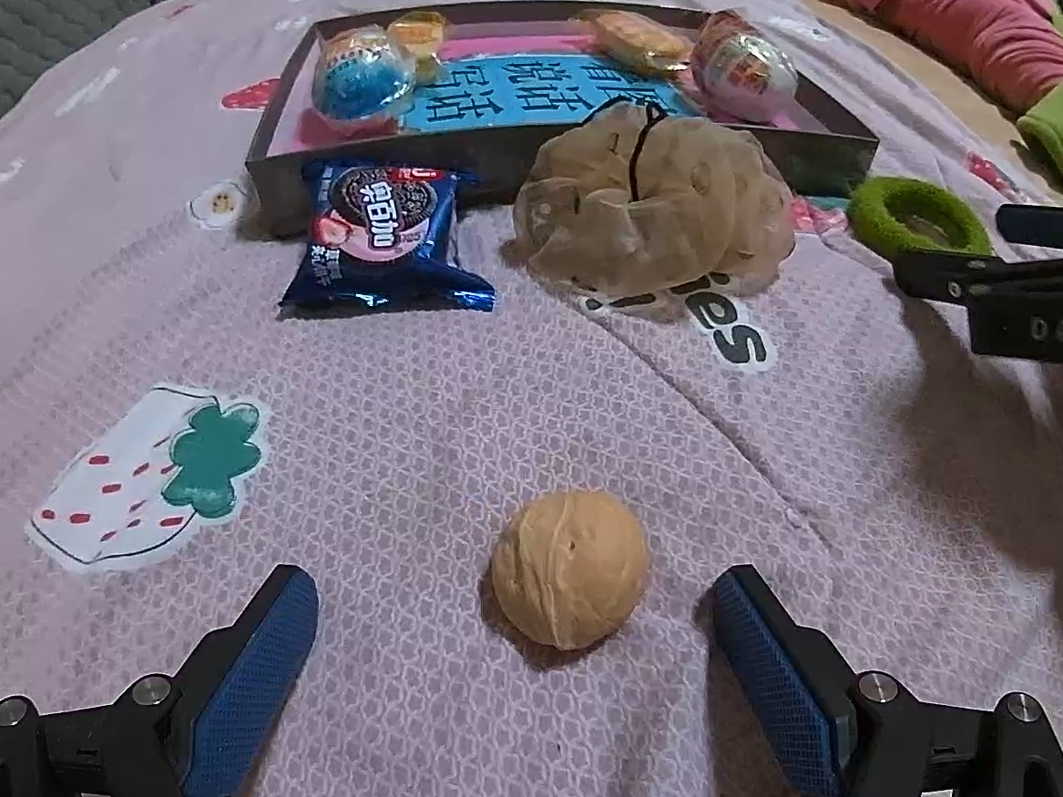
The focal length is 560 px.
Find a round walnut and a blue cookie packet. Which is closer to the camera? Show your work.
Round walnut: pixel (572, 560), depth ≈ 10.7 cm
Blue cookie packet: pixel (380, 244), depth ≈ 17.5 cm
Depths: 10.7 < 17.5
Closer: round walnut
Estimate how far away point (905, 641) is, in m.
0.10
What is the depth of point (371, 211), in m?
0.18
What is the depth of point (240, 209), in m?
0.22
